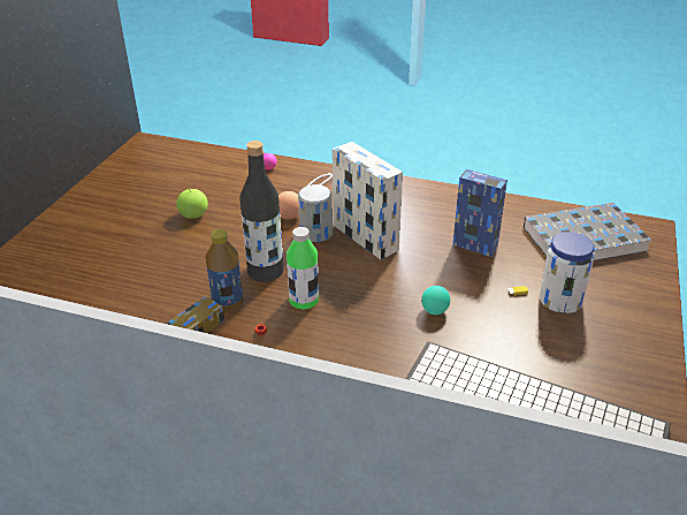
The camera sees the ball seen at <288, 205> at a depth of 5.5 feet.
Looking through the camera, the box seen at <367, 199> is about 5.0 feet away.
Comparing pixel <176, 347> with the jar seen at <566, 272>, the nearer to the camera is pixel <176, 347>.
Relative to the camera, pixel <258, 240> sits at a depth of 4.8 feet.
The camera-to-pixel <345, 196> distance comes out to 5.2 feet.
